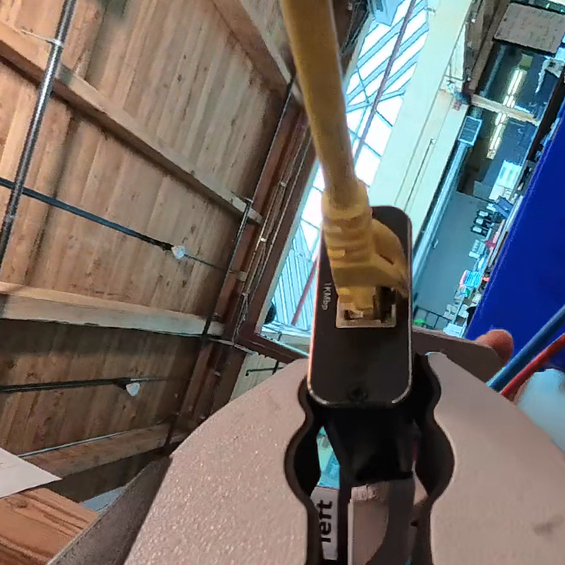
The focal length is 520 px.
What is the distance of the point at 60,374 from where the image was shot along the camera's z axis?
13.743 feet

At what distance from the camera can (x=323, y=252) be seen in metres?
0.128

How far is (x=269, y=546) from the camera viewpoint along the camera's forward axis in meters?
0.071

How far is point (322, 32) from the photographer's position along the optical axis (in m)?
0.084

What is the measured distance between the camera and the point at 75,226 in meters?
3.963

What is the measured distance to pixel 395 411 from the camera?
0.348 feet

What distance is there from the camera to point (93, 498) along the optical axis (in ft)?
15.492

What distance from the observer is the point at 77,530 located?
0.924 metres
